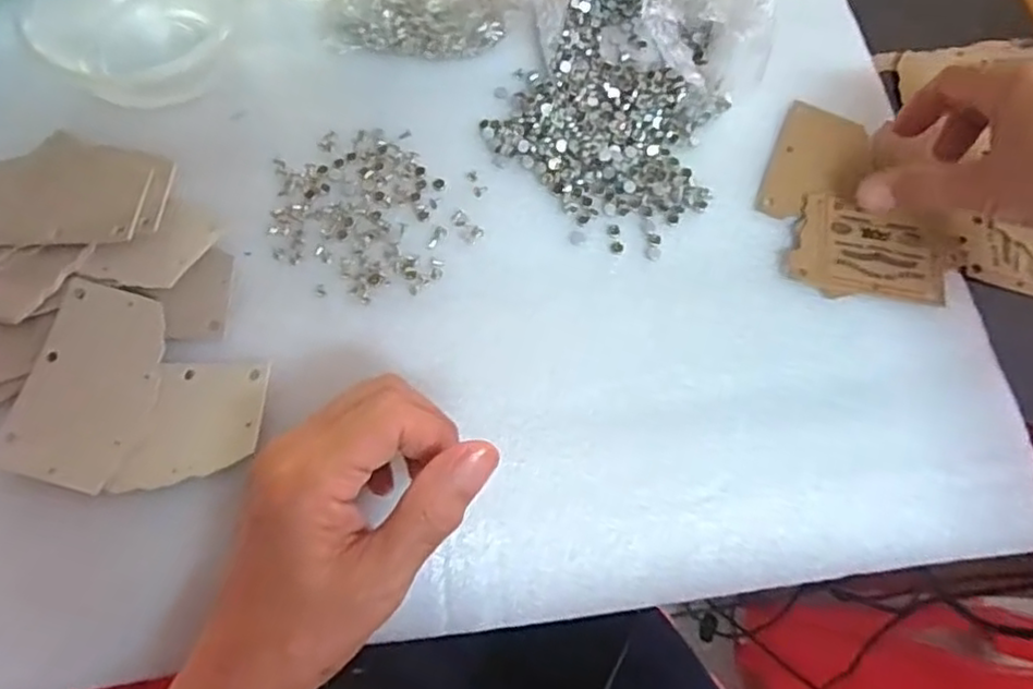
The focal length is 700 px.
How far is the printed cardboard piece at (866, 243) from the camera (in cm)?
35.8
